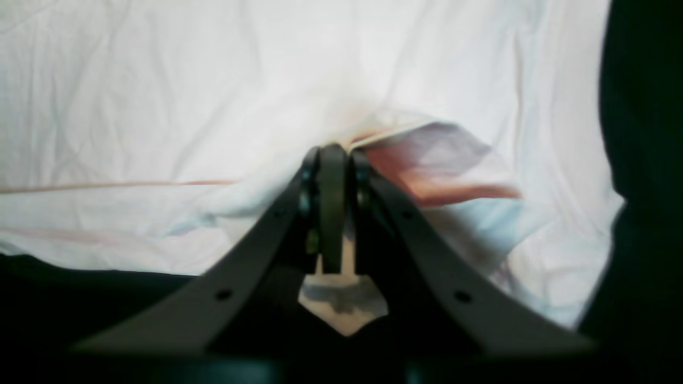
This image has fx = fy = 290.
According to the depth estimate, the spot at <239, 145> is 227 millimeters from the camera.
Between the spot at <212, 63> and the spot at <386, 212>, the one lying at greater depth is the spot at <212, 63>.
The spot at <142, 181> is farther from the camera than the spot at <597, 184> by 82 millimeters.
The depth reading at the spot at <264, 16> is 206 millimeters.
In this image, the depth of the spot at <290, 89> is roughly 209 millimeters.
